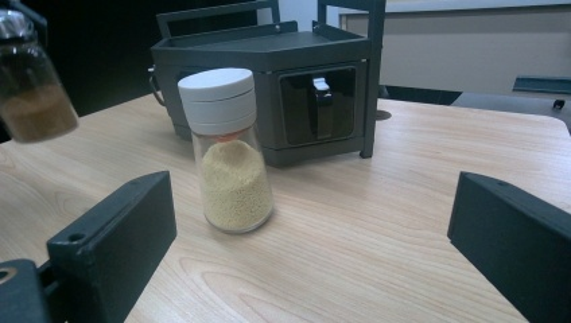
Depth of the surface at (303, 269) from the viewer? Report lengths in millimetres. 251 mm
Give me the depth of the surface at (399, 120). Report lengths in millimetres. 534 mm
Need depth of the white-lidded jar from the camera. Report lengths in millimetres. 258 mm
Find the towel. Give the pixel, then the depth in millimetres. not in the image
